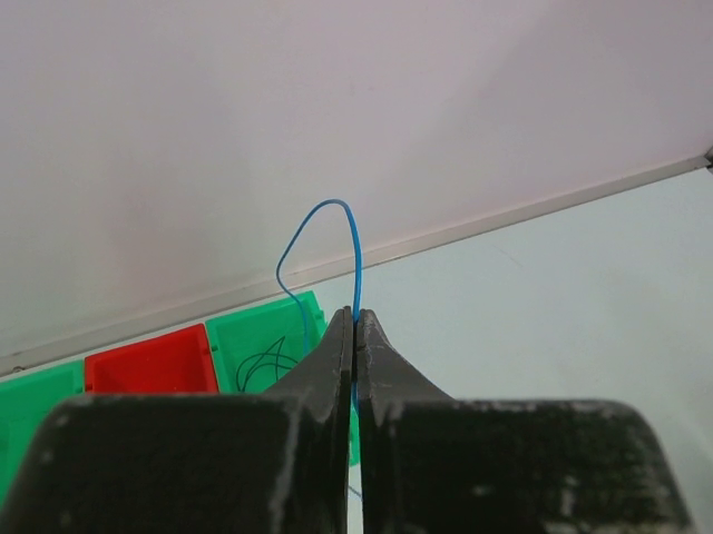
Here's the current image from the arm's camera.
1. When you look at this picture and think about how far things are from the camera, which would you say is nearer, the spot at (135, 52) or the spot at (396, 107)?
the spot at (135, 52)
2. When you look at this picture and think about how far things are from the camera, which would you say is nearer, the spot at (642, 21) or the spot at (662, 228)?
the spot at (642, 21)
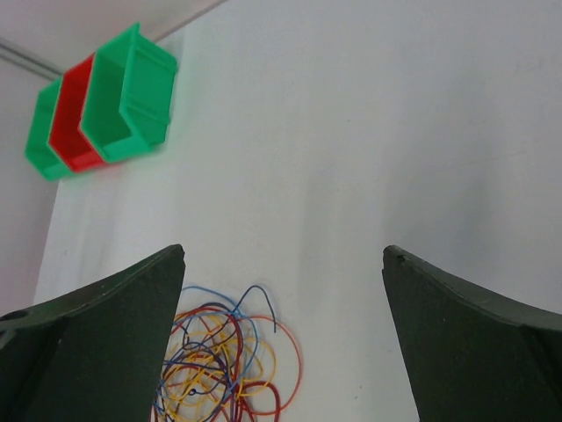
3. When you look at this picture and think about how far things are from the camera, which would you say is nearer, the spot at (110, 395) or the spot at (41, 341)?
the spot at (41, 341)
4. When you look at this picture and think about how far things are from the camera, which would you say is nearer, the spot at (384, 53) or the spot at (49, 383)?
the spot at (49, 383)
